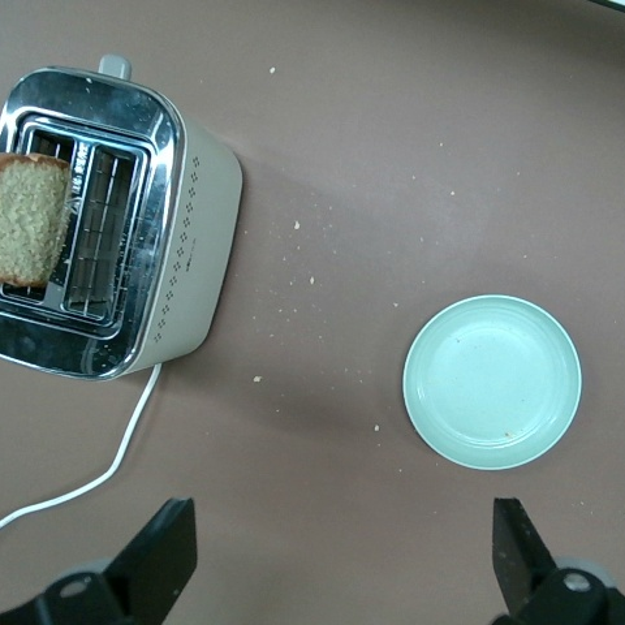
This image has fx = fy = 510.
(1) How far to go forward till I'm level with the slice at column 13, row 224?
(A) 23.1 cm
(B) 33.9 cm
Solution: A
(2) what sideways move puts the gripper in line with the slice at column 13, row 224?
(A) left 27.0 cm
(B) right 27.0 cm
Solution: A
